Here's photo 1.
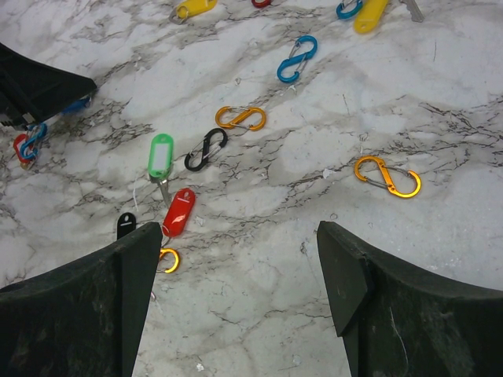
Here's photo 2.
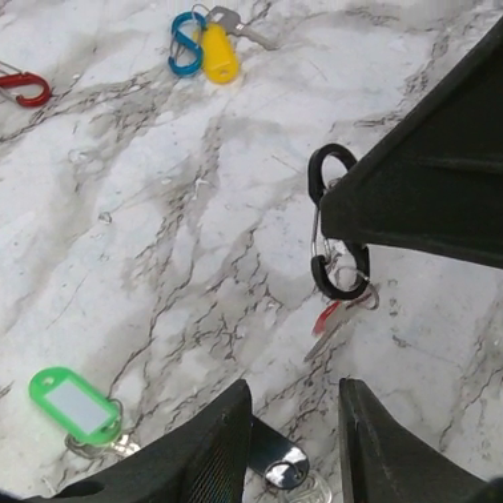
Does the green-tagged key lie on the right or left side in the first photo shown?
left
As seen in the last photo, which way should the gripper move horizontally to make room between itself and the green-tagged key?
right
